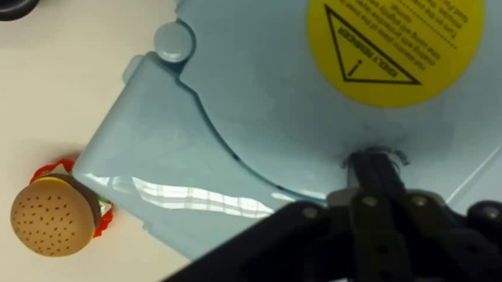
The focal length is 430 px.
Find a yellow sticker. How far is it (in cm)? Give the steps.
Pixel: (396, 6)
Endpoints: (308, 17), (483, 17)
Apparent size = 483 - 308 = 175 px
Real size ≈ 6.6 cm
Depth = focal length · real size / apparent size = 430 · 6.6 / 175 = 16.2 cm
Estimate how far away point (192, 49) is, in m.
0.166
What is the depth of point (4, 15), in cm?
34.8
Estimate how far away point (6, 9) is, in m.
0.346
